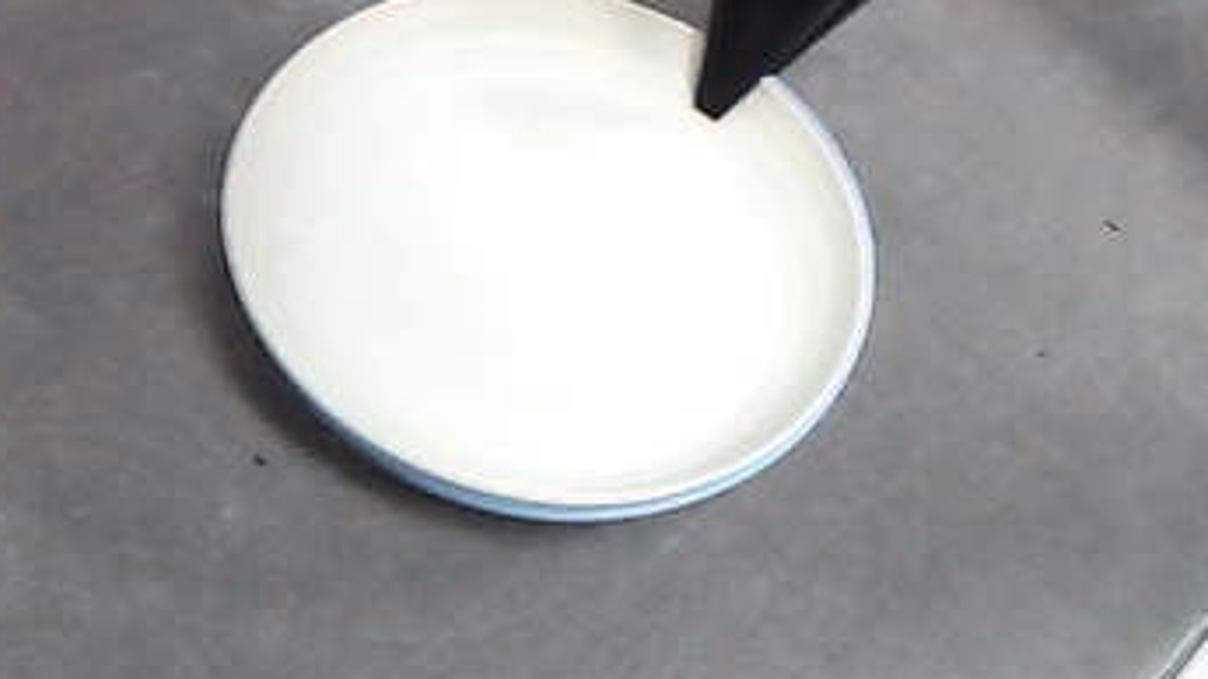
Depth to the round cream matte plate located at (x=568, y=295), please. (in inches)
Along the camera's viewing axis, the round cream matte plate located at (x=568, y=295) is 21.6 inches out.
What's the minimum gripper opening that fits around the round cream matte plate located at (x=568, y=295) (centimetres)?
The breadth of the round cream matte plate located at (x=568, y=295) is about 22.2 centimetres.
